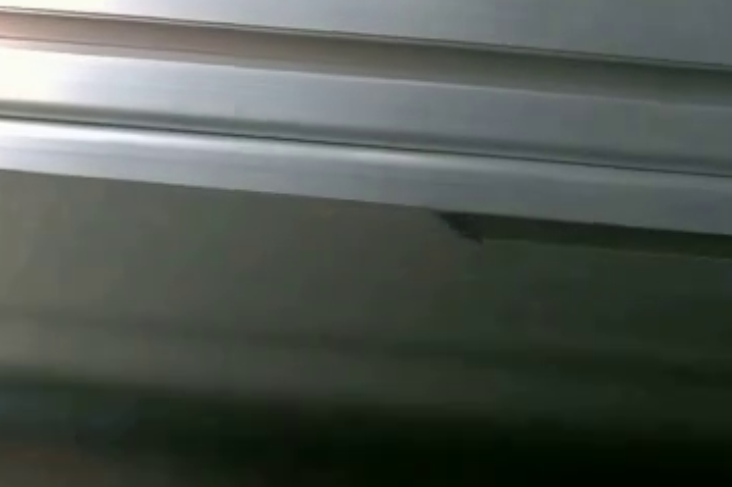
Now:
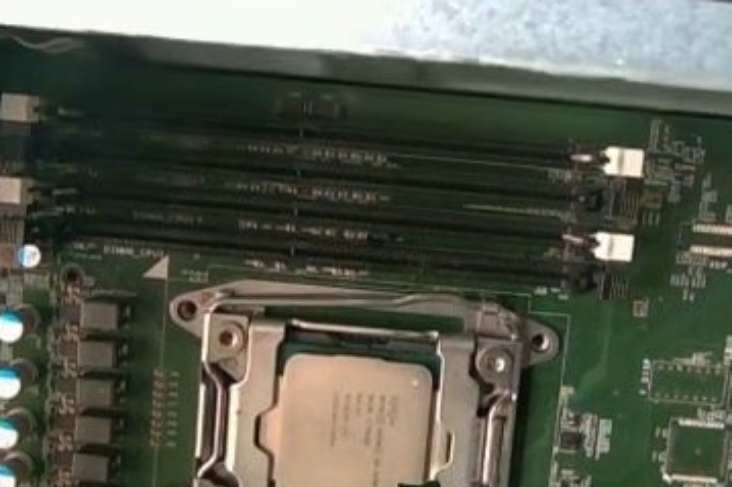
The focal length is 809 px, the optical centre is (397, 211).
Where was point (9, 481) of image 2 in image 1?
out of view
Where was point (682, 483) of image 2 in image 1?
out of view
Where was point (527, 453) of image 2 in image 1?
out of view
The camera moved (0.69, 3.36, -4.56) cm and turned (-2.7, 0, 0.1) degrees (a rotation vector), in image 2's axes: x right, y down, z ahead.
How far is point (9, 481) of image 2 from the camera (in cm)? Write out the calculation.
Match in image 1: out of view, so can't triangulate
Estimated depth ~ 21.4 cm
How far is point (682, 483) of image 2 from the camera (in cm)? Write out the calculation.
Match in image 1: out of view, so can't triangulate
Estimated depth ~ 22.0 cm
